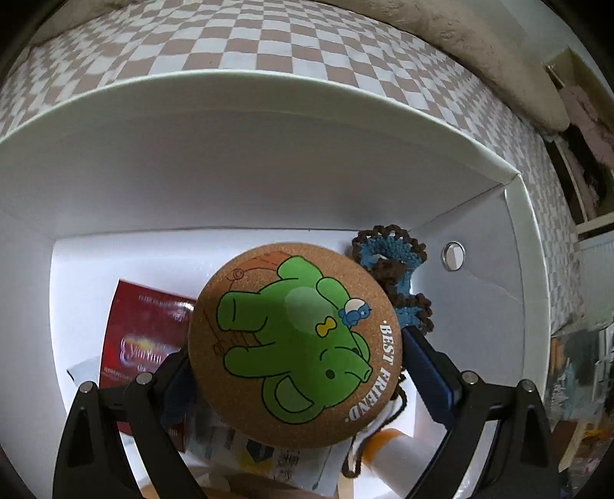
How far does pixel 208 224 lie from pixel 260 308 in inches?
2.93

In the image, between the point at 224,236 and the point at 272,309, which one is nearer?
the point at 272,309

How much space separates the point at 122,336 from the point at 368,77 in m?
0.35

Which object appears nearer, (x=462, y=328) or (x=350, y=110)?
(x=350, y=110)

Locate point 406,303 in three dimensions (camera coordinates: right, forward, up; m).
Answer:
(0.065, 0.139, -0.026)

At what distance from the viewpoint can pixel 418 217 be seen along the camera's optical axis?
14.7 centimetres

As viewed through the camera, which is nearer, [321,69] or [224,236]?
[224,236]

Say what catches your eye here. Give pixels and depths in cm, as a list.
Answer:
- white box (268, 96): 5.4 cm
- red packet (142, 318): 10.2 cm
- green elephant (295, 345): 8.7 cm

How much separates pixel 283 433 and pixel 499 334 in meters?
0.13

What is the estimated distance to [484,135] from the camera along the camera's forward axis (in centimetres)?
29.8

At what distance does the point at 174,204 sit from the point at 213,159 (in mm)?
43

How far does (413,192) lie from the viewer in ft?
0.38

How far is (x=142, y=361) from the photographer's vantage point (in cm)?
9.5

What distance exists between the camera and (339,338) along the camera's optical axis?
0.300 ft

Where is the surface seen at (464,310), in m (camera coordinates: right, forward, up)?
(0.106, 0.129, -0.031)

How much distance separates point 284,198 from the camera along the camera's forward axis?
116 mm

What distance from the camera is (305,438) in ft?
0.23

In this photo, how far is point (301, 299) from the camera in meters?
0.10
